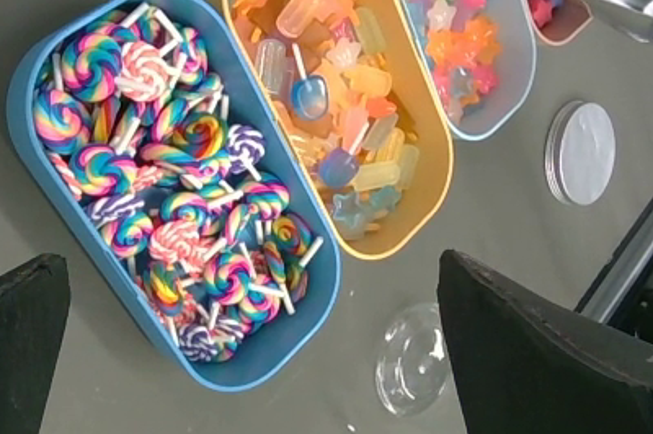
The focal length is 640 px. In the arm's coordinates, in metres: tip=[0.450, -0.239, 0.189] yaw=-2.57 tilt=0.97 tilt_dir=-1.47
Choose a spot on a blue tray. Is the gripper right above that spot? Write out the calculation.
Blue tray: at (279, 340)
Spot straight below the gripper: (72, 221)
Error right in the picture ≈ 0.109 m
Error up in the picture ≈ -0.068 m
Picture right, in the arm's axes = (cos(yaw), sin(yaw)) = (cos(-2.57), sin(-2.57)) = (-0.841, -0.541)
Picture up, in the arm's axes = (-sin(yaw), cos(yaw)) = (0.541, -0.841)
Move = error right × picture right + error up × picture up = 0.109 × (-0.841, -0.541) + (-0.068) × (0.541, -0.841) = (-0.128, -0.002) m
Goal = tip + move = (0.450, -0.239) + (-0.128, -0.002) = (0.322, -0.241) m
Length of the move = √((-0.128)² + (-0.002)²) = 0.128 m
Lined up (within 0.02 m)? 0.128 ≥ 0.02, so no
